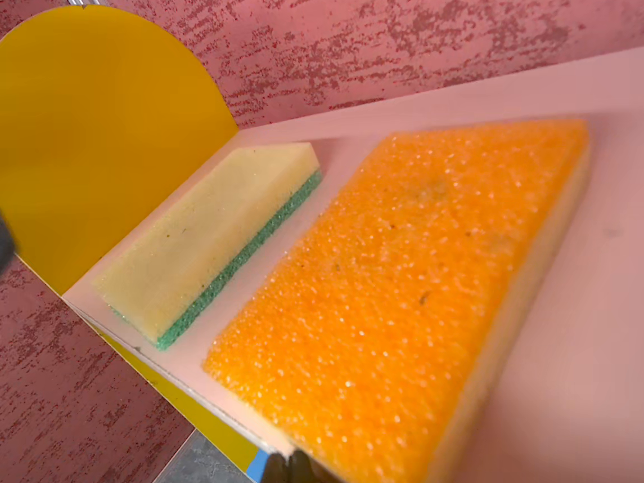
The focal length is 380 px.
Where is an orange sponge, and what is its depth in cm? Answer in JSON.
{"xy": [352, 350], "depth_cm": 9.9}
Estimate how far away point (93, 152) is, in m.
0.270
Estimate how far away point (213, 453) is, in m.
0.620
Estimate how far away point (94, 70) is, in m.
0.265
